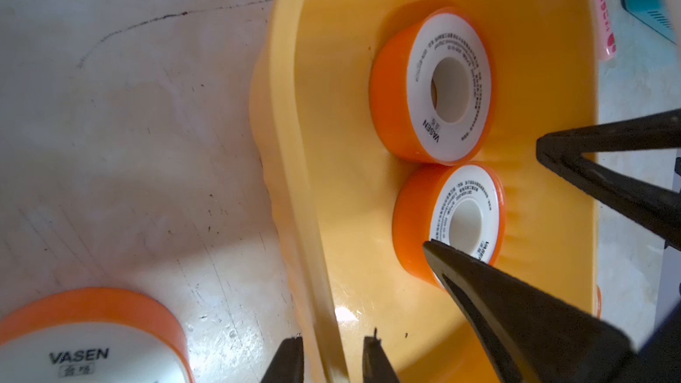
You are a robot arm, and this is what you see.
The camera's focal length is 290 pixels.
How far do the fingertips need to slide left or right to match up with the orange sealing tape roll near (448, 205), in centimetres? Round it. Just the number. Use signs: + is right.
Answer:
+6
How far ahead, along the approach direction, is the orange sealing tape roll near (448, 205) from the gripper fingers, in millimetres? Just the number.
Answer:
71
